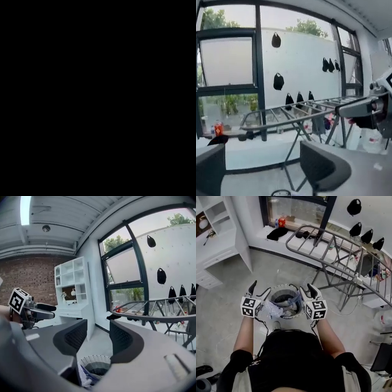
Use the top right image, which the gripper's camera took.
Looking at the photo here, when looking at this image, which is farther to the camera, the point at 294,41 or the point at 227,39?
the point at 294,41

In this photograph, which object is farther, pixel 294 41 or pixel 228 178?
pixel 294 41

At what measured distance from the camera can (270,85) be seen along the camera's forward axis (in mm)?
1273

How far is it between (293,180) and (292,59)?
1.622m

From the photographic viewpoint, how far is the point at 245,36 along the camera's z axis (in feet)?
3.383

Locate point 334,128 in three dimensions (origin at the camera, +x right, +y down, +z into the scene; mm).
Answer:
(304, 214, 692)

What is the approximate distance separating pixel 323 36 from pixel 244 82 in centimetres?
171.2

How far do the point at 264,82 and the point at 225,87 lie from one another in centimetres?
53.0

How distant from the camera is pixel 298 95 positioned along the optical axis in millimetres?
1508

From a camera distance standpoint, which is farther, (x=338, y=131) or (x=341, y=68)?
(x=341, y=68)

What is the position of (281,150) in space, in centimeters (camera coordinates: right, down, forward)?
(-12.5, 66.3, 108.2)

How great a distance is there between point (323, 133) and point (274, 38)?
1.574 metres

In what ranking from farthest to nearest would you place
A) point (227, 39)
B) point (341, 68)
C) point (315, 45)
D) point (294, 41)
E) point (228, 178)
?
point (341, 68) > point (315, 45) > point (294, 41) > point (227, 39) > point (228, 178)

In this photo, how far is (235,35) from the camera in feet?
3.084

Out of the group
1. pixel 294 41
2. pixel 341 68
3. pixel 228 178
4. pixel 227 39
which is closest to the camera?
pixel 228 178

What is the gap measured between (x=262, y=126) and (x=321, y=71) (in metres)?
1.517

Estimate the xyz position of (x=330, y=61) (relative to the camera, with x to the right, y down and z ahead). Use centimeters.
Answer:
(72.0, -68.0, 180.7)

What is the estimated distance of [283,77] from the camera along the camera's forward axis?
135.9 centimetres

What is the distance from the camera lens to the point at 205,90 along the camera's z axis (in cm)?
78.2

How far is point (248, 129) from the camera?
18.12 inches

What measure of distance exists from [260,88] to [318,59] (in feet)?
3.798

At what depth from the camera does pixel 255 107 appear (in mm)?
1213

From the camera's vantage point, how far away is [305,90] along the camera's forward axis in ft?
5.134
